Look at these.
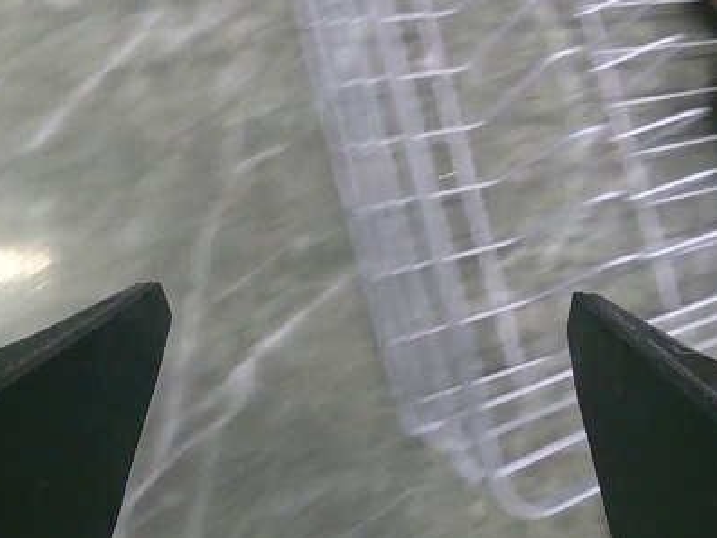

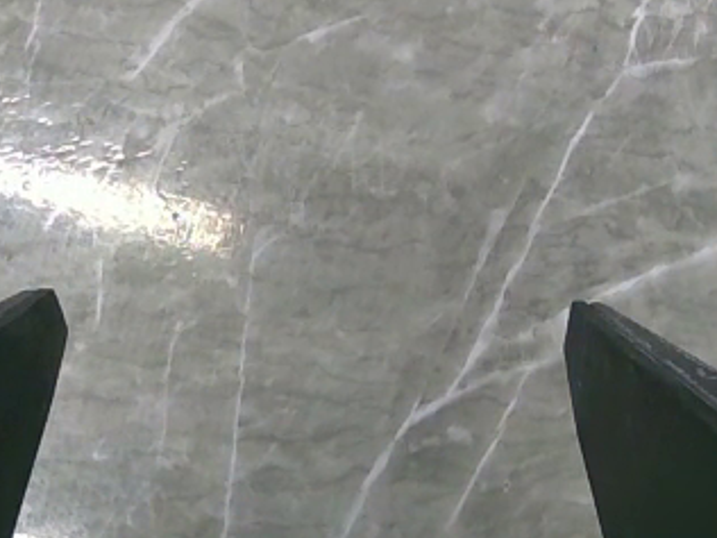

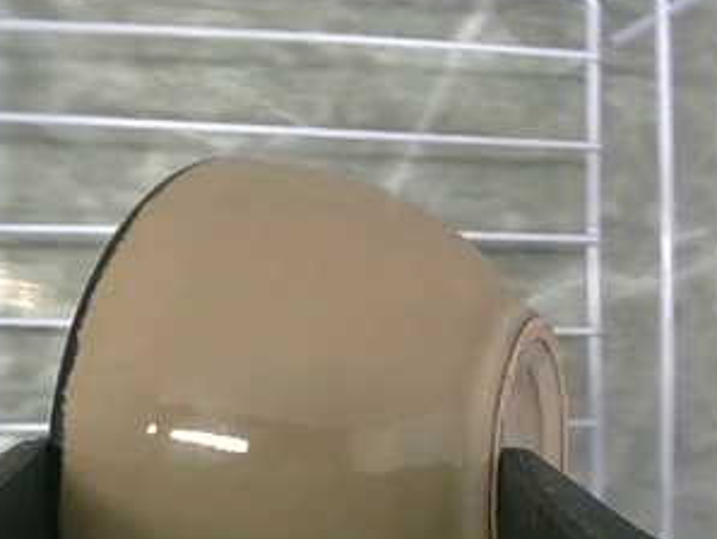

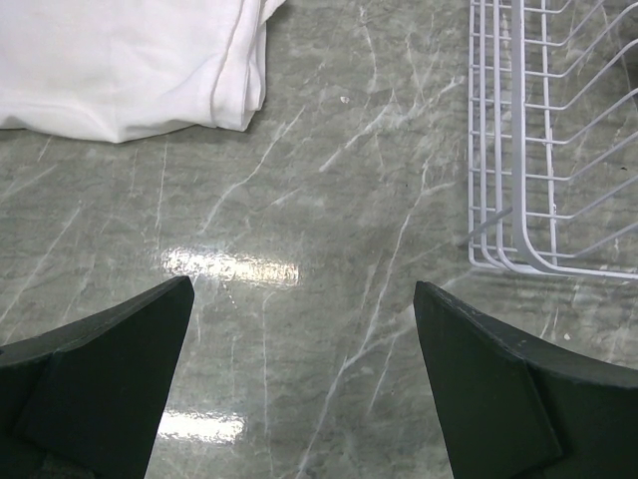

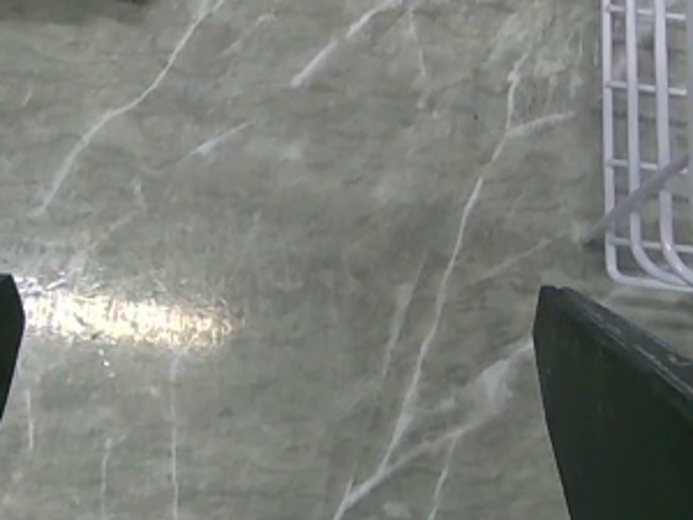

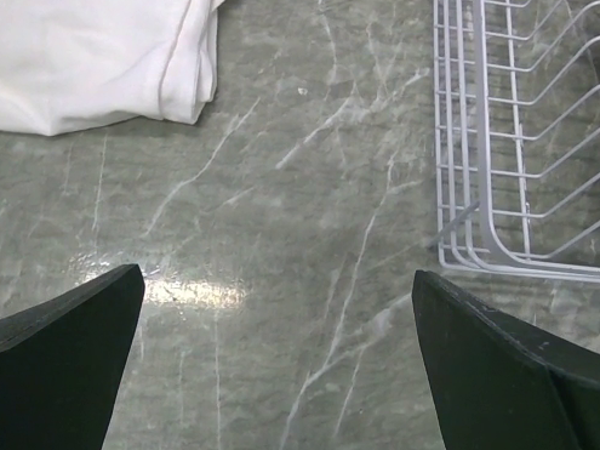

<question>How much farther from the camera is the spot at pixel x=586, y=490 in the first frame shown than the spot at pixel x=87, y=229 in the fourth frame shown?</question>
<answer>3.6 inches</answer>
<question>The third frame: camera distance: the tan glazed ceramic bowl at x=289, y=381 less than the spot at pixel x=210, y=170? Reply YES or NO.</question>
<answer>YES</answer>
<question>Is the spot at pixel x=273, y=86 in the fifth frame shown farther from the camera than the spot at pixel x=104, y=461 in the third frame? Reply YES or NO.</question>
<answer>YES</answer>
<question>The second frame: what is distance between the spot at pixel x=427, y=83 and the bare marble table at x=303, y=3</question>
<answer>about 2.0 inches</answer>
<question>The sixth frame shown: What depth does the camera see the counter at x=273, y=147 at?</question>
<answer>about 13.7 inches</answer>
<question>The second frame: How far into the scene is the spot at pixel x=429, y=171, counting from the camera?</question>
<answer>about 11.9 inches</answer>
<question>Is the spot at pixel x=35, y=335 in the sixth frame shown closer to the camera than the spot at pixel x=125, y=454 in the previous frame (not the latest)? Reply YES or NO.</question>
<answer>YES</answer>
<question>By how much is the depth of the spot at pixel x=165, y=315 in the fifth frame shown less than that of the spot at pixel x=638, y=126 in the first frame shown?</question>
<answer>4.3 inches</answer>
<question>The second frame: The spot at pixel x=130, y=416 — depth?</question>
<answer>about 11.0 inches</answer>
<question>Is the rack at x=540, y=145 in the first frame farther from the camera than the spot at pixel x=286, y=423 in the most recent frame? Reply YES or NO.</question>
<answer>YES</answer>
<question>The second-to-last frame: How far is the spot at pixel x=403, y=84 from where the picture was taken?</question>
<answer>about 13.5 inches</answer>
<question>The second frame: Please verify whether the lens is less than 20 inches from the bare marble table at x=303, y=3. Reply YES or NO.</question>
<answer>YES</answer>
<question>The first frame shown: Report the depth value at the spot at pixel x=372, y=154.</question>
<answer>about 13.8 inches</answer>
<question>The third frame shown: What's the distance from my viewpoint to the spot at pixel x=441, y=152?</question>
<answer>about 12.8 inches</answer>
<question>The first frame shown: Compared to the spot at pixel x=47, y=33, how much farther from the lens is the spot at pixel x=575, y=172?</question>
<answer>about 4.0 inches</answer>
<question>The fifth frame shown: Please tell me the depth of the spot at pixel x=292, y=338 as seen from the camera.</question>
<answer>about 12.5 inches</answer>
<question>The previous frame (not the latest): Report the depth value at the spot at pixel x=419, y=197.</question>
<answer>about 13.2 inches</answer>
